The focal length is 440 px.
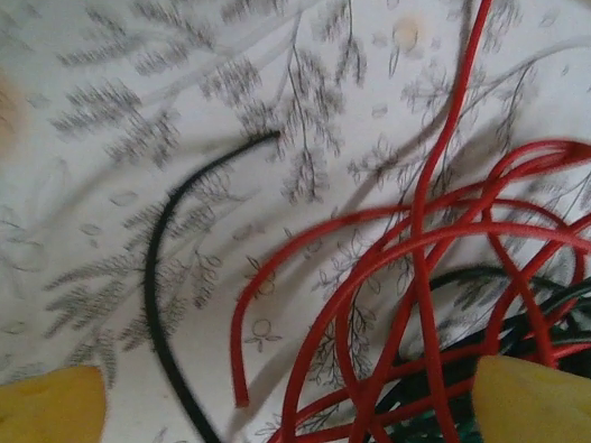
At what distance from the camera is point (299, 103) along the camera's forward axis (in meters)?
0.141

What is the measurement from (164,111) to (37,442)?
0.307ft

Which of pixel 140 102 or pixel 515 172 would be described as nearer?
pixel 140 102

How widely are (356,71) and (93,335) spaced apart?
0.384ft

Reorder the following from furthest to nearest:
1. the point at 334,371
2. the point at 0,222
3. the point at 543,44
the point at 543,44
the point at 334,371
the point at 0,222

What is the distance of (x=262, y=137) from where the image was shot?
138 mm

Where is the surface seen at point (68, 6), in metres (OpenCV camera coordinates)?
(-0.067, -0.064, 0.126)

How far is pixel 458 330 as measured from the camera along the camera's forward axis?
5.98 inches

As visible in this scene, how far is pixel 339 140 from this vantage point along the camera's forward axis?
0.472ft

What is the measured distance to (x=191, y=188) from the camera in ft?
0.436

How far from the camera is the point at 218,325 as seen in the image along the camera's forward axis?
5.26 inches

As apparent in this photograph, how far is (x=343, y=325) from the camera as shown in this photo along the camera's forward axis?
0.133 metres

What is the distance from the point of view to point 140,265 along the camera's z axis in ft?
0.423

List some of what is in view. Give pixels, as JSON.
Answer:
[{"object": "black strand", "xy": [151, 291]}]

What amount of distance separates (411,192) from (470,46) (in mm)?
56

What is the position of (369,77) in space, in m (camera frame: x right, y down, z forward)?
(0.025, -0.048, 0.147)

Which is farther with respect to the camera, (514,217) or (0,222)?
(514,217)

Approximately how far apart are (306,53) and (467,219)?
0.244 feet
